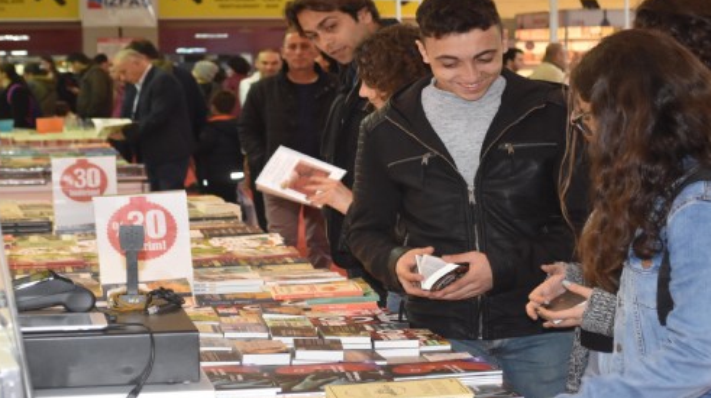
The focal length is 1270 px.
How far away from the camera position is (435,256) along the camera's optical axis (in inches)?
112

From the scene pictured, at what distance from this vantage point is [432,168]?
2.94m

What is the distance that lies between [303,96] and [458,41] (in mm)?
3650

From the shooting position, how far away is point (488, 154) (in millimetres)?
2911

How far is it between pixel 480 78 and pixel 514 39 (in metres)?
14.3

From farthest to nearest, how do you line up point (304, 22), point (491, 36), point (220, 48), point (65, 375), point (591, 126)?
point (220, 48)
point (304, 22)
point (491, 36)
point (591, 126)
point (65, 375)

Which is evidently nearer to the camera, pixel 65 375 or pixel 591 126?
pixel 65 375

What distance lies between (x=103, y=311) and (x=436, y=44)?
1.36 m

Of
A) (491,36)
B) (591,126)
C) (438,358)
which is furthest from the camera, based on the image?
(491,36)

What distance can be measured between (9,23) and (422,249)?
56.3ft

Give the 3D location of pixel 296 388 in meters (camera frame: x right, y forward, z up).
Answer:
(-0.10, 2.14, -0.32)

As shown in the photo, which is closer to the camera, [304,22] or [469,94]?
[469,94]

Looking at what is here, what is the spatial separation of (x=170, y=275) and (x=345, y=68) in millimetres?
1434

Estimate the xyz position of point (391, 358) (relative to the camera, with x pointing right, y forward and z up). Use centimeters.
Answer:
(7, 245, -31)

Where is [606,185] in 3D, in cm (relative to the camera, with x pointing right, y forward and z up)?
(39, 198, 2)

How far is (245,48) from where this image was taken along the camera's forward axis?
21901mm

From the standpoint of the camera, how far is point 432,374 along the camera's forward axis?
2297mm

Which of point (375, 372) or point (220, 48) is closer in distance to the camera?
point (375, 372)

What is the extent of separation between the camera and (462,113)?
302 cm

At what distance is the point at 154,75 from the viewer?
9175 mm

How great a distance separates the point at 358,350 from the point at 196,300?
719mm

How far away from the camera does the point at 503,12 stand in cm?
1827

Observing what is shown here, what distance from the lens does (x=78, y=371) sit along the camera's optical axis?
1597mm
